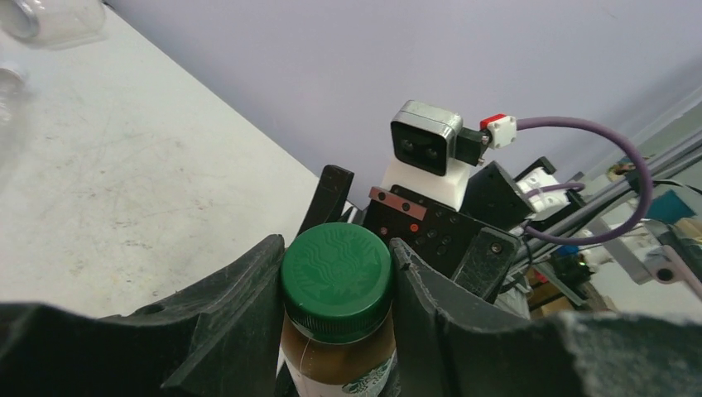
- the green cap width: 0.03 m
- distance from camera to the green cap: 0.12 m
